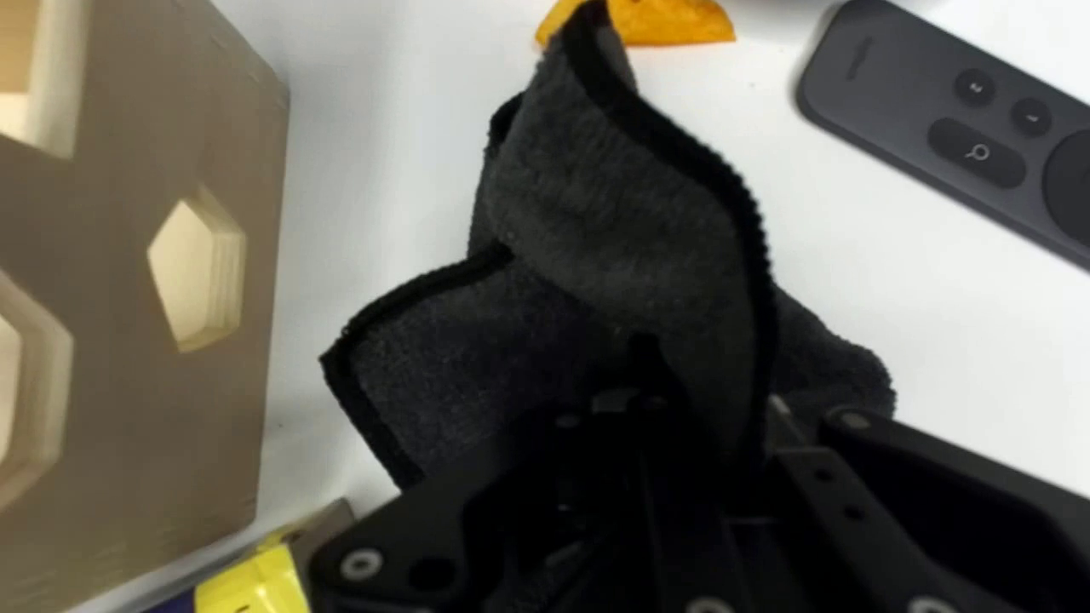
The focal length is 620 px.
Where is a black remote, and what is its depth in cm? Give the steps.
Location: (906, 90)
Edges: (937, 187), (1003, 63)
Span in pixels = sqrt((1003 - 937)^2 + (187 - 63)^2) = 140 px
Actual span ≈ 4.6 cm
Distance = focal length * actual span / span in pixels = 620 * 4.6 / 140 = 20.4 cm
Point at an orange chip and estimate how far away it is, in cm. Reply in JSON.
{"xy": [705, 26], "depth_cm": 20.7}
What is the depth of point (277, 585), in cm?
14.2
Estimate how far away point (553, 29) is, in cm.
20.6
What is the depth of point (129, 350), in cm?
13.1
